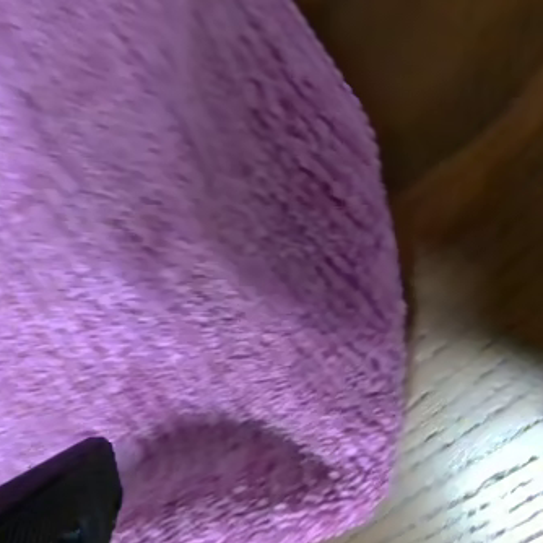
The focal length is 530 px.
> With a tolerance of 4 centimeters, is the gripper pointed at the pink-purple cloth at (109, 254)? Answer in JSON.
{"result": false}
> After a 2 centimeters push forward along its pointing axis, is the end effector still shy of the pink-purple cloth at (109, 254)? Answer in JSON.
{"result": true}
